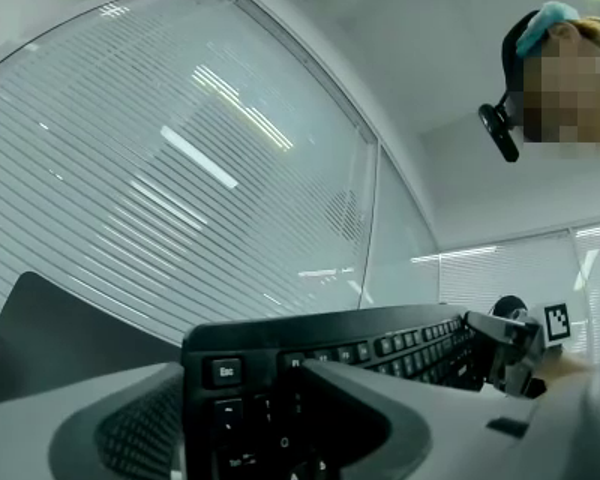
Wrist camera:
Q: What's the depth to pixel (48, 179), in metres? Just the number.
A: 0.24
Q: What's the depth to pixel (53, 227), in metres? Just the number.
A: 0.24
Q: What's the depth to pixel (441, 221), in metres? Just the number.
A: 2.14
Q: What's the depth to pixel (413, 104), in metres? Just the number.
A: 2.27
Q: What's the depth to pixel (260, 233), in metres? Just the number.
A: 0.59
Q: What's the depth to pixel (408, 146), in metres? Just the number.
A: 1.94
